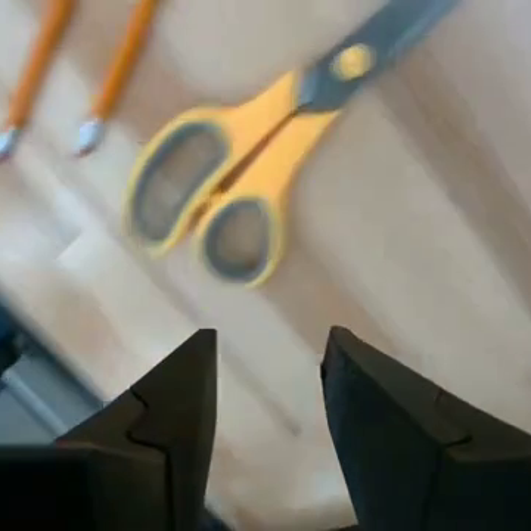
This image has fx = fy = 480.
### How much further along its pointing direction must the tool tip go to reach the level of the scissors at (221, 192)?
(A) 113 mm
(B) 178 mm
(C) 438 mm
(D) 279 mm
(A)

### How big is the sideways gap from the hand to the scissors at (221, 192), and which way? I need it in millimeters.
Left: 12 mm.

